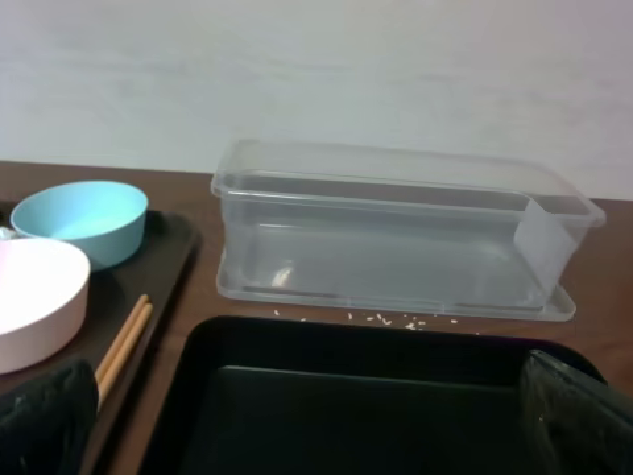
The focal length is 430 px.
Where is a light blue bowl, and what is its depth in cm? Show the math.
Pixel: (86, 213)
Endpoints: (39, 191), (141, 242)
Size in the image = √((141 - 39)² + (242 - 191)²) = 114 px
Real size ≈ 11.5 cm
Depth = focal length × real size / size in the image = 430 × 11.5 / 114 = 43.4 cm
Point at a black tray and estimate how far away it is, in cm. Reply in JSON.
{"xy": [303, 397], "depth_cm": 29.3}
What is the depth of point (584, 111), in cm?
56.4
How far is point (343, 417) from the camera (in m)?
0.280
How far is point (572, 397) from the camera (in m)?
0.073
